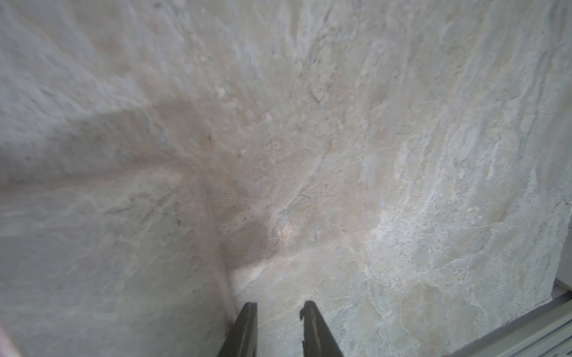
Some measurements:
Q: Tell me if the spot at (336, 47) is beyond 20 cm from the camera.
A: No
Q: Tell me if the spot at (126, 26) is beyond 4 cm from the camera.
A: Yes
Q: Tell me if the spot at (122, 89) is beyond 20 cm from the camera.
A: No
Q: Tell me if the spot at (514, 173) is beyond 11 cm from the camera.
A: Yes
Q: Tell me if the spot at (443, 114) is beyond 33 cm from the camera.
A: No
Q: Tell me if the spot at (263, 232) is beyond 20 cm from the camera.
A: No
